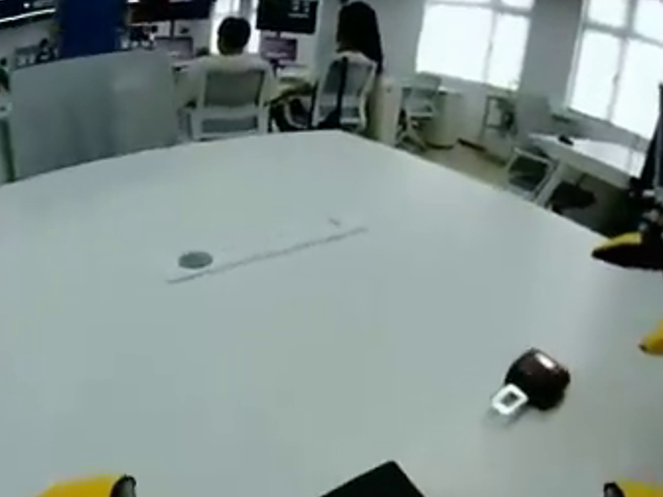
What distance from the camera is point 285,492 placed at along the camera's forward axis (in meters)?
0.236

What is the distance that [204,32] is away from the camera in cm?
348.0

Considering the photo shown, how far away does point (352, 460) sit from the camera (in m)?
0.263

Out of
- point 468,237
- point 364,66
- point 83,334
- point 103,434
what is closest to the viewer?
point 103,434

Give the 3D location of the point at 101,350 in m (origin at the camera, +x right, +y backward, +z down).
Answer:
(-0.213, -0.335, 0.088)

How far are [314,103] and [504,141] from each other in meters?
2.252

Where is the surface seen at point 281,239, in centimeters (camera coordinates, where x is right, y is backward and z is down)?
(-6.7, -55.9, -1.2)

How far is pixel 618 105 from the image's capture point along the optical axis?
3.236 meters

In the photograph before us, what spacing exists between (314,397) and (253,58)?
8.905ft

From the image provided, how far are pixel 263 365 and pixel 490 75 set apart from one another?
4.919 meters

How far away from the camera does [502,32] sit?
160.76 inches

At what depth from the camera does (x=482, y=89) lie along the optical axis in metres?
4.397

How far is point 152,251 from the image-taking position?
0.504 metres

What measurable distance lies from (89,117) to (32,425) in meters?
0.885

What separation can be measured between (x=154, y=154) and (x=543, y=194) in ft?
6.571

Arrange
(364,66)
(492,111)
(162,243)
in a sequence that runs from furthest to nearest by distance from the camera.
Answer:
(492,111) → (364,66) → (162,243)

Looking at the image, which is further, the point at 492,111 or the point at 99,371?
the point at 492,111

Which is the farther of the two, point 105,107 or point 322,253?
point 105,107

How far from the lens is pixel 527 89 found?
3.975m

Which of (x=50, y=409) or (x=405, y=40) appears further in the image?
(x=405, y=40)

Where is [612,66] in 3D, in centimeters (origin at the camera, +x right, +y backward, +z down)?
(272.0, -317.9, -189.9)

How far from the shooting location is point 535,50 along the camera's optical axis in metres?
3.783

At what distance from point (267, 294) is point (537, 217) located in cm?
57.9
